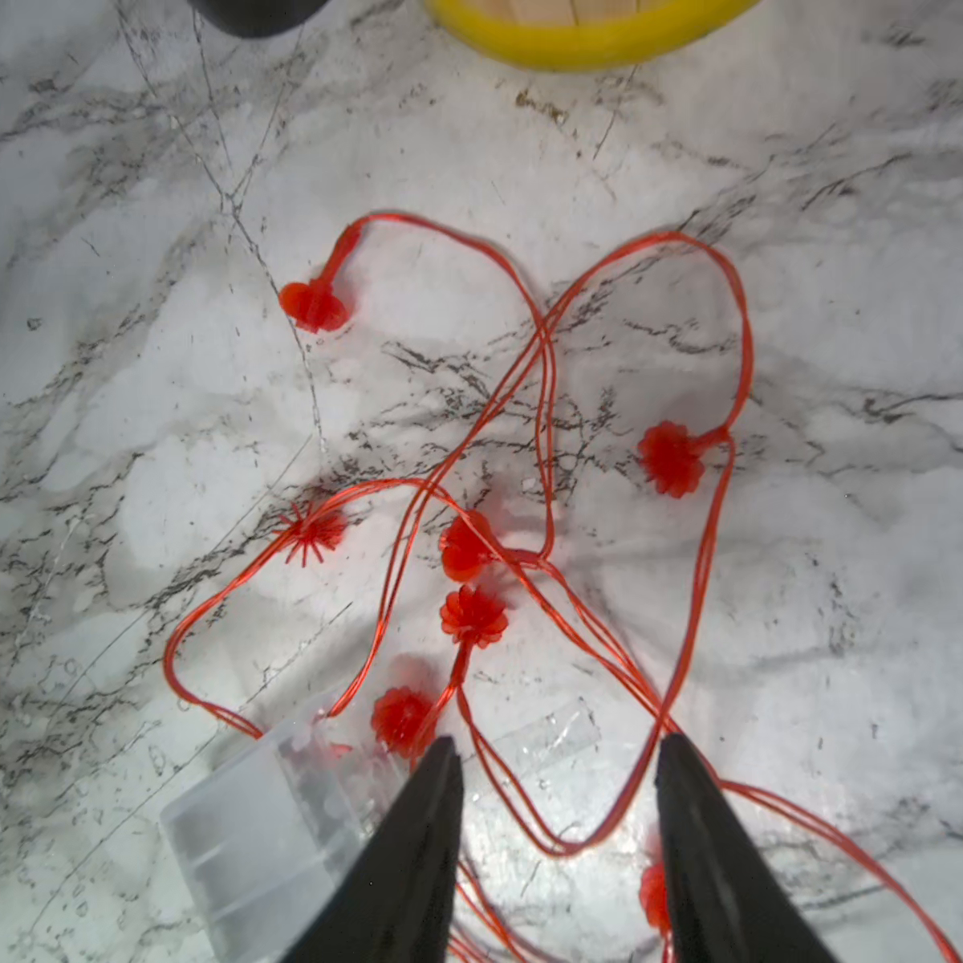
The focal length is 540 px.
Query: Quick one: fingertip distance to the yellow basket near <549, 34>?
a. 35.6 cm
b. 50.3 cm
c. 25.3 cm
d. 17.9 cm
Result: d. 17.9 cm
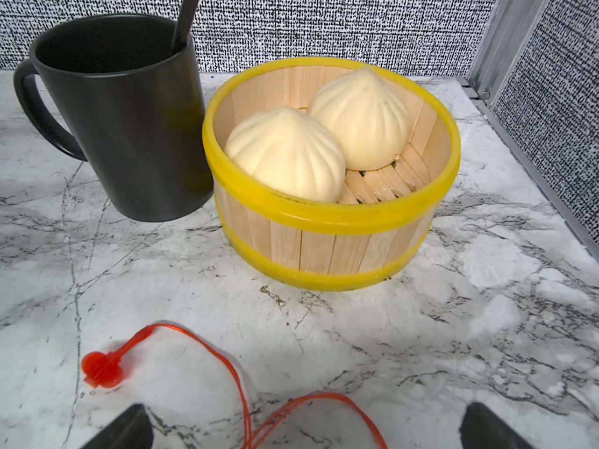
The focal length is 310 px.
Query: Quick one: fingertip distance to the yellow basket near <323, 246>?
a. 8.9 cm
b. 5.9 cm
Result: a. 8.9 cm
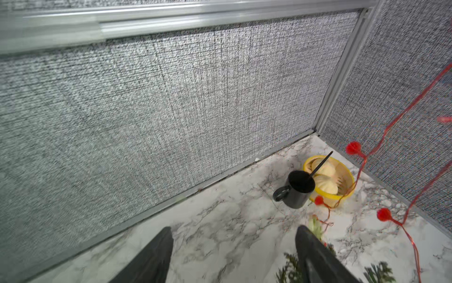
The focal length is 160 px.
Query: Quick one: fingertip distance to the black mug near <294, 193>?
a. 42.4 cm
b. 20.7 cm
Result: a. 42.4 cm
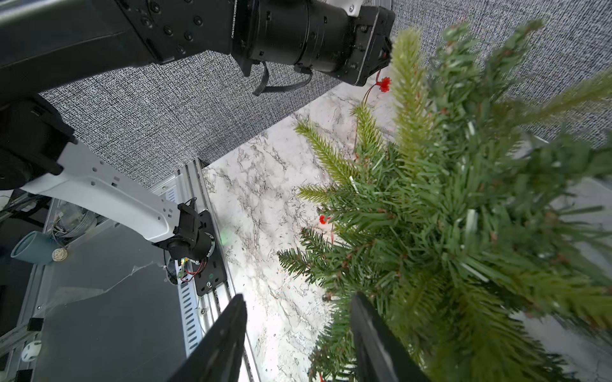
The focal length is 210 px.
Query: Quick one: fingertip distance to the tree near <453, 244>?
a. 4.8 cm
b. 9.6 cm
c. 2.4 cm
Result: b. 9.6 cm
